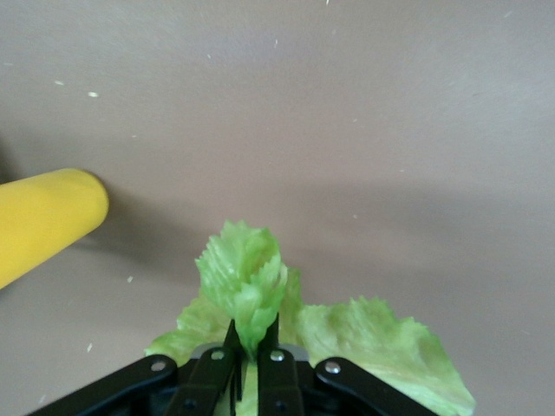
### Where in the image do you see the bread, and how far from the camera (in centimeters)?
I can't tell, because I don't see any bread.

### Find out if the surface at (x=325, y=389) is farther than 20 cm from the camera
Answer yes or no.
no

### quick check: the surface at (x=540, y=195) or the leaf at (x=247, y=281) closer to cam? Use a full sentence.
Between the surface at (x=540, y=195) and the leaf at (x=247, y=281), the one more in the foreground is the leaf at (x=247, y=281).

